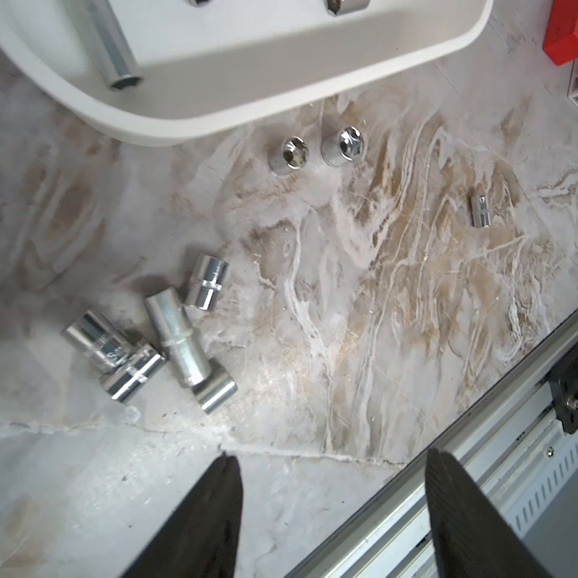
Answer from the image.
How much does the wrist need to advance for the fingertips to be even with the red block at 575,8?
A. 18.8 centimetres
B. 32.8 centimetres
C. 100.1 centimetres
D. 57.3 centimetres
B.
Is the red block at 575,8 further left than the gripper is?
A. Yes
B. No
B.
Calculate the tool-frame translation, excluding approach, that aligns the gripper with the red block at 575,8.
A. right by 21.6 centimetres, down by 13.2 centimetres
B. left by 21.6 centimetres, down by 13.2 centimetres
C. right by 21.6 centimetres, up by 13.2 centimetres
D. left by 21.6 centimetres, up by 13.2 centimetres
C.
